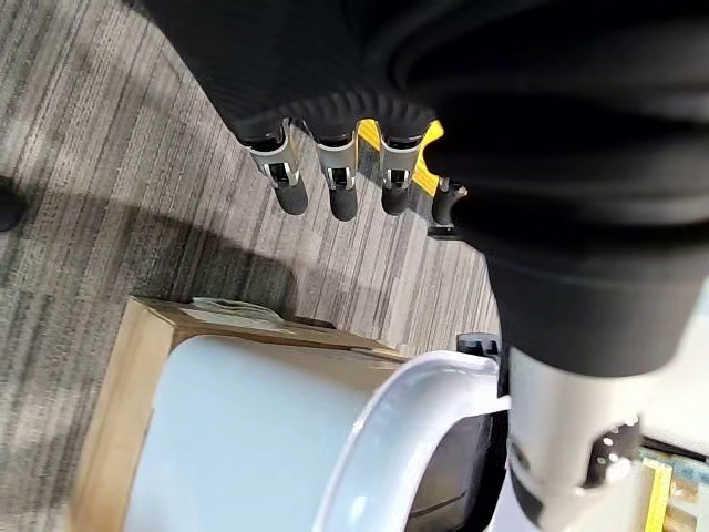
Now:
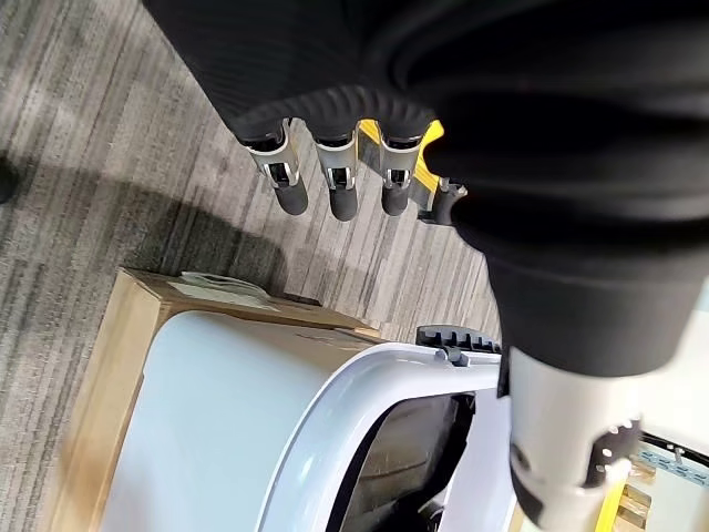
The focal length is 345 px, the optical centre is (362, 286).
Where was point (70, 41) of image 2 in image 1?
[77, 67]
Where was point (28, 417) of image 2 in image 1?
[34, 461]
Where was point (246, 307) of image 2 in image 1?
[261, 330]
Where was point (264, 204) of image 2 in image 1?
[274, 225]
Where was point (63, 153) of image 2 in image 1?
[71, 179]
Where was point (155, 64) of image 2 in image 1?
[163, 89]
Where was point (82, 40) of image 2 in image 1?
[89, 66]
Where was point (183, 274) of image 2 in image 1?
[194, 300]
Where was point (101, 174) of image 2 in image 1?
[109, 200]
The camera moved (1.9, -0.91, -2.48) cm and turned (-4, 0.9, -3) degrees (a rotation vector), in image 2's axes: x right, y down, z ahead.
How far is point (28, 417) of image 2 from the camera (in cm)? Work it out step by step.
In image 1: (34, 461)
Lens distortion: small
With the camera's turn undone = (34, 461) rotated by (4, -0.9, 3) degrees = (26, 417)
Parallax in x = 26 - 28 = -2 px, too small to triangulate
Estimated depth: about 41.7 cm
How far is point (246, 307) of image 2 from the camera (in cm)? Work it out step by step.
In image 1: (261, 330)
Lens distortion: small
With the camera's turn undone = (261, 330) rotated by (4, -0.9, 3) degrees = (254, 300)
Parallax in x = 254 - 246 = 8 px, too small to triangulate
Estimated depth: about 43.4 cm
